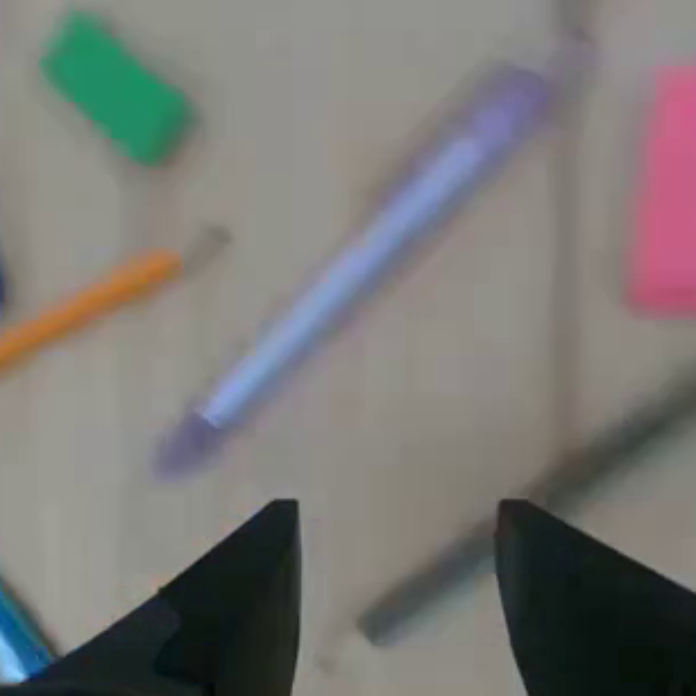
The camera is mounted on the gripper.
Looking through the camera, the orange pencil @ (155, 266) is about 19 cm away.
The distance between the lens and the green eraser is 19 cm.
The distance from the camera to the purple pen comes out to 16 cm.
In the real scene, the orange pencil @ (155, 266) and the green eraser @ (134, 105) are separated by 4 cm, point to point.
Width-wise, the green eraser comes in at 2 cm.
